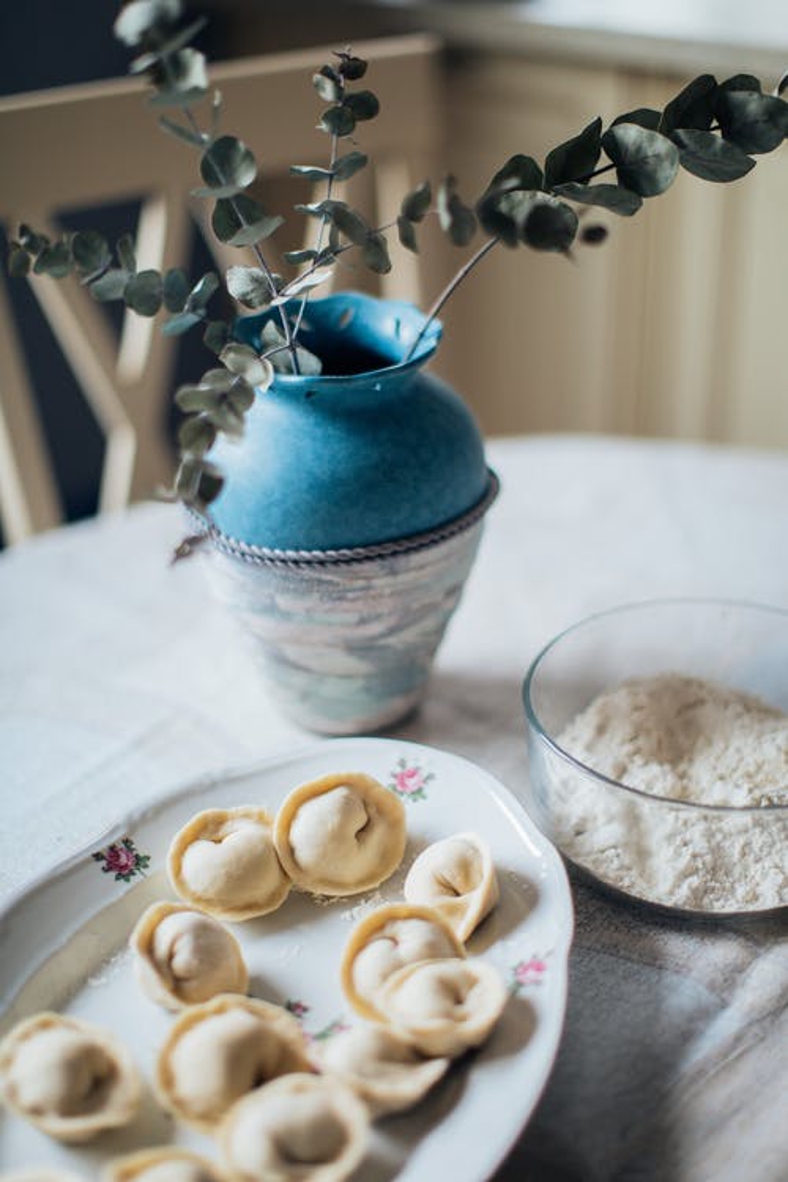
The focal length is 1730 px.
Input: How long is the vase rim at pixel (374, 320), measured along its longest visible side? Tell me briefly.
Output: around 0.086m
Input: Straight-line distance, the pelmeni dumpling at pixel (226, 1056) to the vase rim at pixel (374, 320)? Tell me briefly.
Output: Just about 0.331m.
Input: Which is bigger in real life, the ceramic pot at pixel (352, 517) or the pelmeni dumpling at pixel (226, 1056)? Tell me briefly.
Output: The ceramic pot, I'd say.
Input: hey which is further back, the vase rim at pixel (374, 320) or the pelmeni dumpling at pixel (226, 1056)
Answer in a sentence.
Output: The vase rim is deeper.
